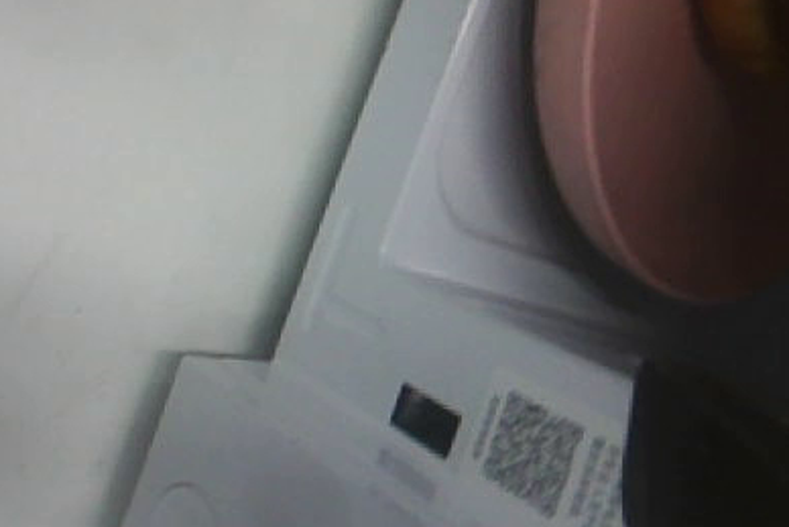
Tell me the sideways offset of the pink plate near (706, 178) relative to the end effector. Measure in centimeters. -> Maybe 16.4 cm right.
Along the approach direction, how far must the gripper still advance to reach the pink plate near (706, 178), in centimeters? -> Roughly 22.5 cm.
